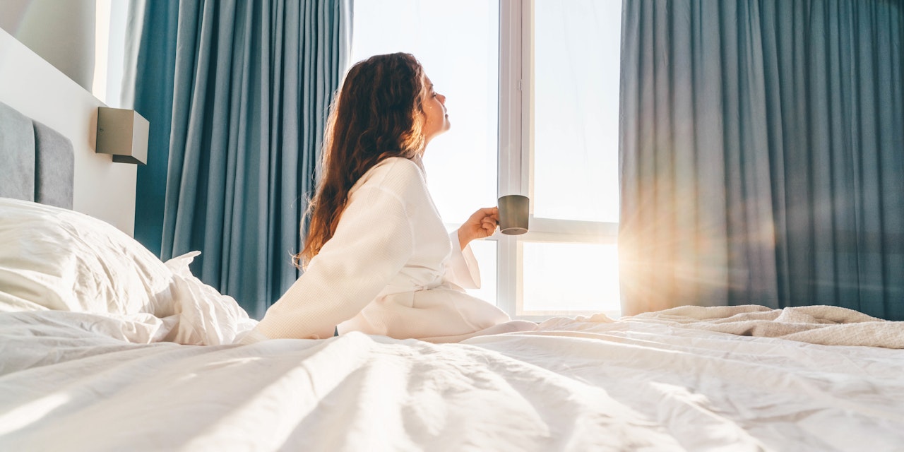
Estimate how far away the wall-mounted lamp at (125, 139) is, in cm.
173.2
